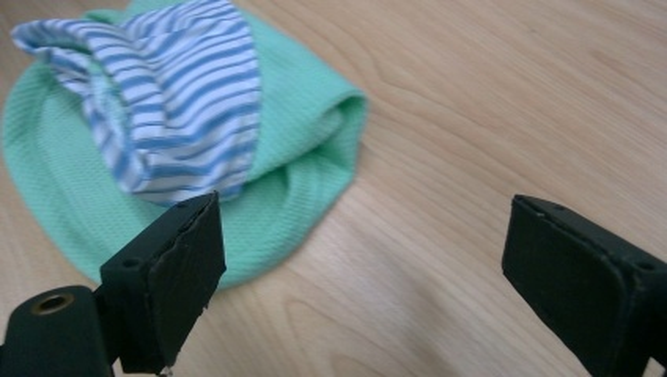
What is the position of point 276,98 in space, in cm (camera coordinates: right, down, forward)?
(-2.5, -4.0, 15.1)

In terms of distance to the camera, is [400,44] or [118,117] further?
[400,44]

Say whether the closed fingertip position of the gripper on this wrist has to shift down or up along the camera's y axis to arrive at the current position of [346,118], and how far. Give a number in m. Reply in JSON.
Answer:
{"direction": "up", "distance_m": 0.038}

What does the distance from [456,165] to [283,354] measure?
0.376 ft

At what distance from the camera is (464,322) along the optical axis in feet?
0.44

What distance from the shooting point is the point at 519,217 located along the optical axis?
0.09 metres

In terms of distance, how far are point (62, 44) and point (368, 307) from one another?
0.19m

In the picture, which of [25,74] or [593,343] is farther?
[25,74]

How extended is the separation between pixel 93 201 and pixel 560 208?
0.601 ft

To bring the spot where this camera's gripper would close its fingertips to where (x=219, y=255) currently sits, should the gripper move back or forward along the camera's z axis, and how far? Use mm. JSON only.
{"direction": "back", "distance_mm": 19}

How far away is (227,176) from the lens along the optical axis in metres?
0.14

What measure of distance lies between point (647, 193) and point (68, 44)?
0.926 ft

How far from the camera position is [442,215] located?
15.5cm

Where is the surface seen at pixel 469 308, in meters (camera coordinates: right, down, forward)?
(0.055, 0.049, 0.138)

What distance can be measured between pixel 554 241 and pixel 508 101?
13.1cm

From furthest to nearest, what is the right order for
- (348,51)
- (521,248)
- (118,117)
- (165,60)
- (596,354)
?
(348,51) > (165,60) > (118,117) > (521,248) > (596,354)

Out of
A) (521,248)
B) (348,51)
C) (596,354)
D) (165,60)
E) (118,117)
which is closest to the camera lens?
(596,354)

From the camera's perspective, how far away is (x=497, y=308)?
0.451 feet

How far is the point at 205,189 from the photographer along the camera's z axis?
0.14 m

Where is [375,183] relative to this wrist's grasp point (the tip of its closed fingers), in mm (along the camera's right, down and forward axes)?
(11, -9, 50)

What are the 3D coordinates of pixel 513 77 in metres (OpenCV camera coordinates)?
(0.102, -0.062, 0.191)

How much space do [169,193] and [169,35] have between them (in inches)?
3.43

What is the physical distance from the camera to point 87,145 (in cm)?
17.0

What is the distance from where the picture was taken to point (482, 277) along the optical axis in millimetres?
143

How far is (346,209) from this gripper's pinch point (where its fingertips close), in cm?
4.4

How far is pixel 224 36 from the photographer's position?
165mm

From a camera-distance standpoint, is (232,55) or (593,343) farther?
(232,55)
